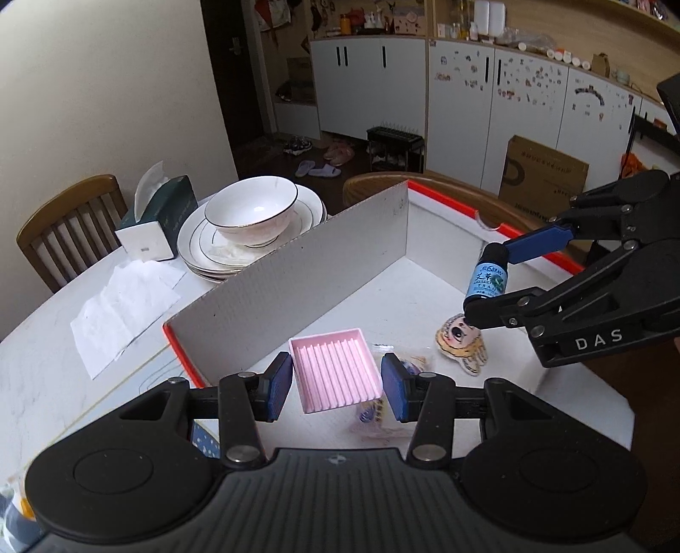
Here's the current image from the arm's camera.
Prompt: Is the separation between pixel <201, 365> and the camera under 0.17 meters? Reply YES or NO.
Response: NO

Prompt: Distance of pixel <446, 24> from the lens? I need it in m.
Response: about 1.32 meters

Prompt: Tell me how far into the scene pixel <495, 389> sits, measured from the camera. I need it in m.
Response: about 0.09 meters

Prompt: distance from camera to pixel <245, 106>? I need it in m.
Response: about 2.62 meters

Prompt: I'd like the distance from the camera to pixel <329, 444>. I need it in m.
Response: about 0.24 meters

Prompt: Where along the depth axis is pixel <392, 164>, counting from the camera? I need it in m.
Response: about 2.11 meters

